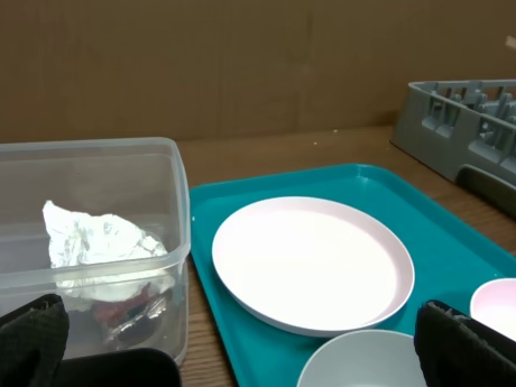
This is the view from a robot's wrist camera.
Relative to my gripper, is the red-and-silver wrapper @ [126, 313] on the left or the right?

left

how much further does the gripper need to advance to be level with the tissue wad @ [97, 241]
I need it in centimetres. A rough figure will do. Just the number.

17

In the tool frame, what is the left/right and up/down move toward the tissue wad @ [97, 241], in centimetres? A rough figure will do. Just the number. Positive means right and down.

[-12, 9]

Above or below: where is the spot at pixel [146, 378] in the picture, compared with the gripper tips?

below

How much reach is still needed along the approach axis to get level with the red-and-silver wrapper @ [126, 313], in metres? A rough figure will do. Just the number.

0.10

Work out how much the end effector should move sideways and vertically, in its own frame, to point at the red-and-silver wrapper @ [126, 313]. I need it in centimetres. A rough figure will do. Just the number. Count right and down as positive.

[-7, 10]

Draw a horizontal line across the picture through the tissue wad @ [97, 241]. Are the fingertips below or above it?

below

